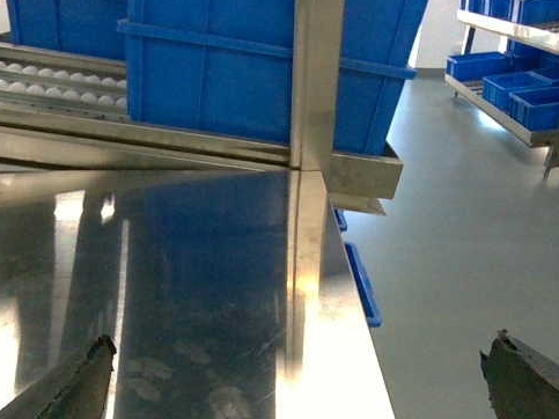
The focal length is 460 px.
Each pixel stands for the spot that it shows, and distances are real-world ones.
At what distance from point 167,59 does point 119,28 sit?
84mm

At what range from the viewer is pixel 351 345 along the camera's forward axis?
0.396 metres

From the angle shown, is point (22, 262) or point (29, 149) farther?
point (29, 149)

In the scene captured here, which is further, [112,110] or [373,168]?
[112,110]

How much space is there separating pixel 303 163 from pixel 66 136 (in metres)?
0.388

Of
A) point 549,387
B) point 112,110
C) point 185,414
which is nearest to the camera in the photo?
point 549,387

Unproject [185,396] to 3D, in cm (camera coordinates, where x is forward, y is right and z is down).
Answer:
(33.8, -7.1, 14.2)

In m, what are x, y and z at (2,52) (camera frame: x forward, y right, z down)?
(1.121, -0.674, -0.383)

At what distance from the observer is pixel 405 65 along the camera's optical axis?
0.749 meters

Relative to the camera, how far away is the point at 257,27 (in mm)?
742

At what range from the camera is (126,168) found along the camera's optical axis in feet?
2.471

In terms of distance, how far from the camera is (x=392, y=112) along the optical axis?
800 millimetres

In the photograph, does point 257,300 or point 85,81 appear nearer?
point 257,300

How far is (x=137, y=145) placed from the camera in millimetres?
766

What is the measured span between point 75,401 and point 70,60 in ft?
4.011

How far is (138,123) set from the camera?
2.561 ft

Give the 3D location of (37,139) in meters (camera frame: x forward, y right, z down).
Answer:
(0.723, -0.383, -0.111)

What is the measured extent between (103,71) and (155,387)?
0.991 m

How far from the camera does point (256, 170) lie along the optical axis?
0.761m

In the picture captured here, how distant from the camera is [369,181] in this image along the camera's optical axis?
82.0 cm

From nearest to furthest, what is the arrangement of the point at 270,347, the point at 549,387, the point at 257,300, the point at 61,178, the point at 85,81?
1. the point at 549,387
2. the point at 270,347
3. the point at 257,300
4. the point at 61,178
5. the point at 85,81

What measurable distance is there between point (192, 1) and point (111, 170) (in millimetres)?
292

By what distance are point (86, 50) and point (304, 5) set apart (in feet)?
2.545
